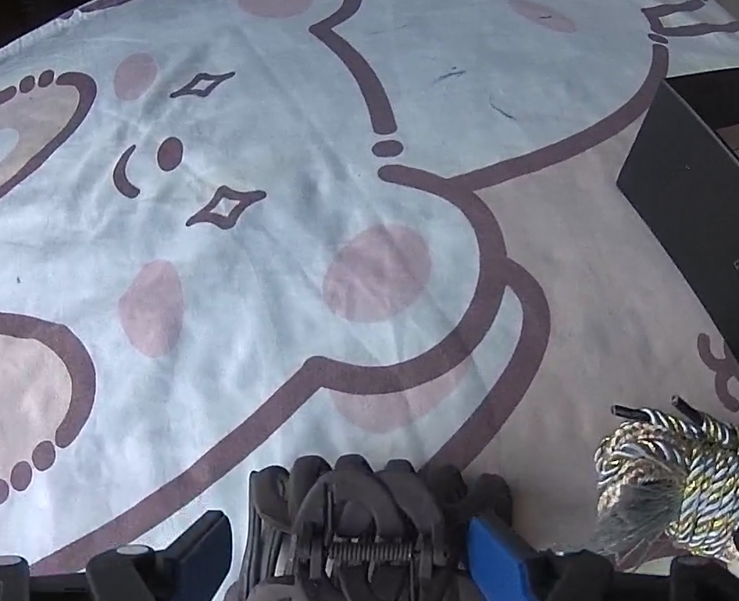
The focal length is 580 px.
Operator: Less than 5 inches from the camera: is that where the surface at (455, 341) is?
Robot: no
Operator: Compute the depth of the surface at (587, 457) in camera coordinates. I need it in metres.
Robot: About 0.201 metres from the camera.
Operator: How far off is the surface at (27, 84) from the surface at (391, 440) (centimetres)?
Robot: They're about 33.1 centimetres apart.
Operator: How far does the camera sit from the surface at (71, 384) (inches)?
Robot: Approximately 8.6 inches.
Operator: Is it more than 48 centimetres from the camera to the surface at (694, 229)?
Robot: no
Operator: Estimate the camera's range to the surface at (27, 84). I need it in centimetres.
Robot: Roughly 32.5 centimetres.
